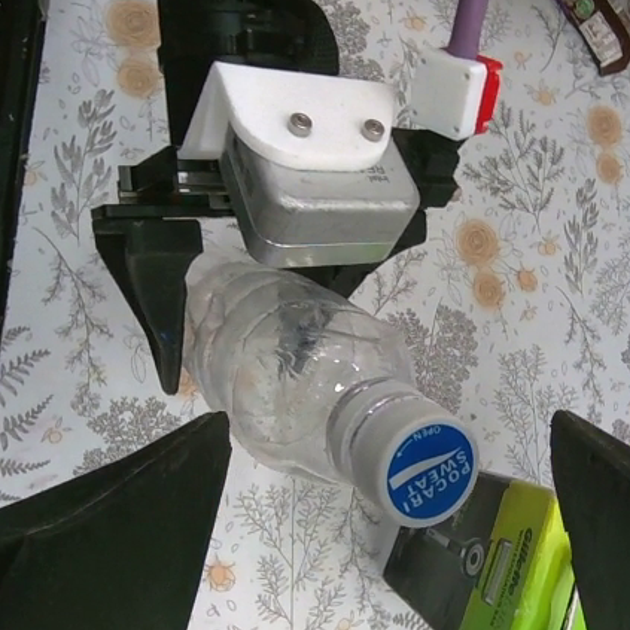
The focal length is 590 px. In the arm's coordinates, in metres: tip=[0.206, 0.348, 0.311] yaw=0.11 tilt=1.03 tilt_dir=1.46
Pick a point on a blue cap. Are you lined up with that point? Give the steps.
Blue cap: at (426, 466)
Where the gripper would land if lowered straight down: (388, 425)
Error right in the picture ≈ 0.007 m
Error up in the picture ≈ -0.010 m
Picture right, in the arm's axes = (cos(yaw), sin(yaw)) = (cos(0.11), sin(0.11)) = (0.994, 0.110)
Picture up, in the arm's axes = (-sin(yaw), cos(yaw)) = (-0.110, 0.994)
Move = error right × picture right + error up × picture up = 0.007 × (0.994, 0.110) + (-0.010) × (-0.110, 0.994) = (0.008, -0.009) m
New position = tip + move = (0.206, 0.348) + (0.008, -0.009) = (0.214, 0.339) m
Length of the move = √(0.008² + (-0.009)²) = 0.012 m
Lined up (within 0.02 m)? 0.012 < 0.02, so yes
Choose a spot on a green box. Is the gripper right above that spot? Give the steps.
Green box: at (513, 590)
Where the gripper would land if lowered straight down: (388, 425)
Error right in the picture ≈ 0.108 m
Error up in the picture ≈ -0.083 m
Picture right, in the arm's axes = (cos(yaw), sin(yaw)) = (cos(0.11), sin(0.11)) = (0.994, 0.110)
Picture up, in the arm's axes = (-sin(yaw), cos(yaw)) = (-0.110, 0.994)
Move = error right × picture right + error up × picture up = 0.108 × (0.994, 0.110) + (-0.083) × (-0.110, 0.994) = (0.116, -0.071) m
New position = tip + move = (0.206, 0.348) + (0.116, -0.071) = (0.322, 0.277) m
Length of the move = √(0.116² + (-0.071)²) = 0.136 m
Lined up (within 0.02 m)? 0.136 ≥ 0.02, so no
